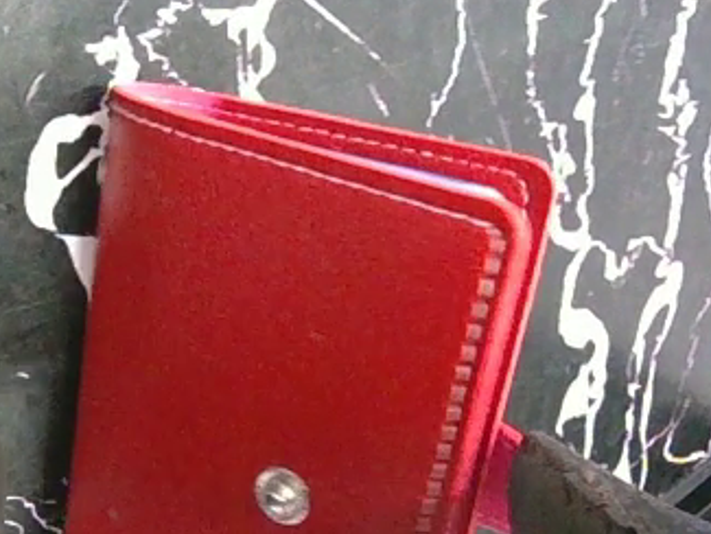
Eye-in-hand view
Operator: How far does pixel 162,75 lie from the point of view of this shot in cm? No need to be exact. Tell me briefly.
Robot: Somewhere near 17 centimetres.
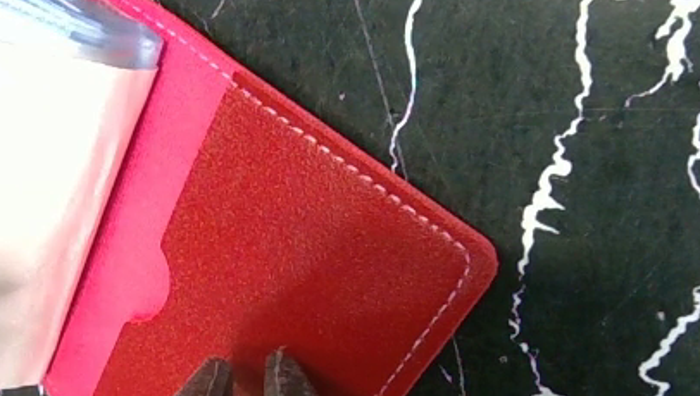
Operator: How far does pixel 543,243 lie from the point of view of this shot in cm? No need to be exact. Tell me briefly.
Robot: Somewhere near 12 centimetres.
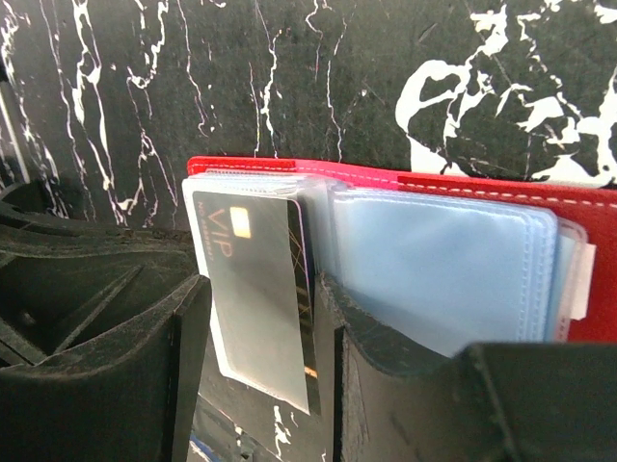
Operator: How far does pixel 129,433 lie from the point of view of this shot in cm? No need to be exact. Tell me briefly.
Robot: Somewhere near 6 centimetres.
